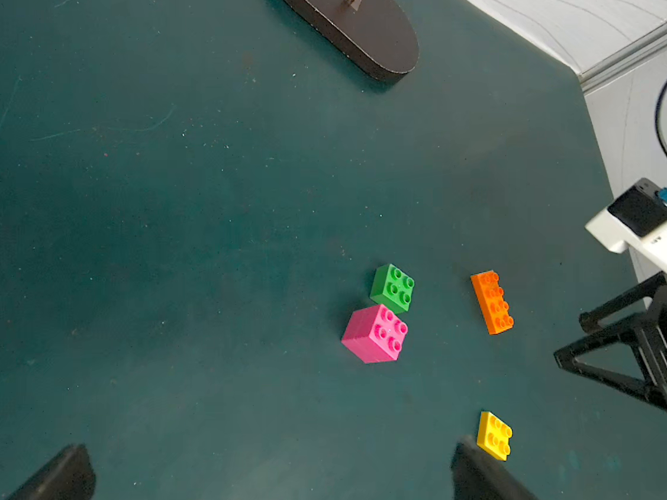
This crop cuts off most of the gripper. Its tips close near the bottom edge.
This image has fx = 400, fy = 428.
range to the tall pink brick from gripper tips - 23.2 cm
